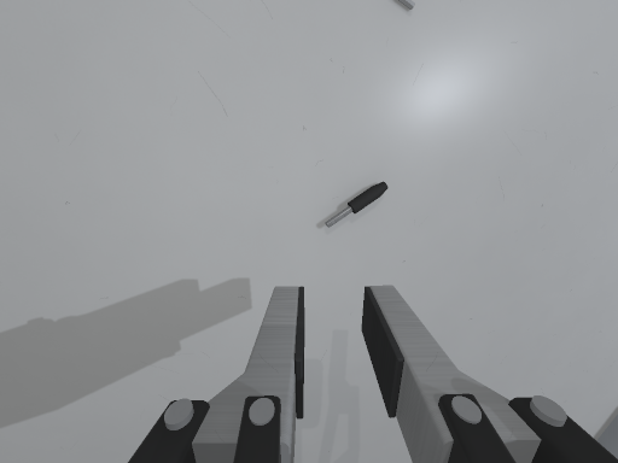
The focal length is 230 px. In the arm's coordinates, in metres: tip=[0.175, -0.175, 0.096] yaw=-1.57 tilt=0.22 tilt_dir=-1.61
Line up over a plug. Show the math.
Plug: at (360, 203)
Going straight down, the gripper lands at: (304, 253)
Error right in the image ≈ 0.032 m
Error up in the image ≈ 0.032 m
Image right, in the arm's axes = (cos(yaw), sin(yaw)) = (cos(-1.57), sin(-1.57)) = (0.001, -1.000)
Image up, in the arm's axes = (-sin(yaw), cos(yaw)) = (1.000, 0.001)
Move = error right × image right + error up × image up = 0.032 × (0.001, -1.000) + 0.032 × (1.000, 0.001) = (0.032, -0.032) m
New position = tip + move = (0.175, -0.175) + (0.032, -0.032) = (0.207, -0.207) m
Length of the move = √(0.032² + (-0.032)²) = 0.045 m
Lined up to begin with (within 0.02 m)? 0.045 ≥ 0.02, so no
